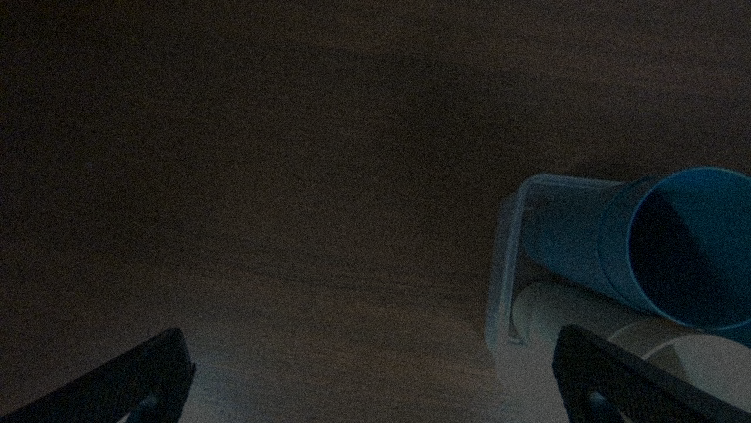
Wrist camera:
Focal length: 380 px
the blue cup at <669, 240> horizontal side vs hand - right
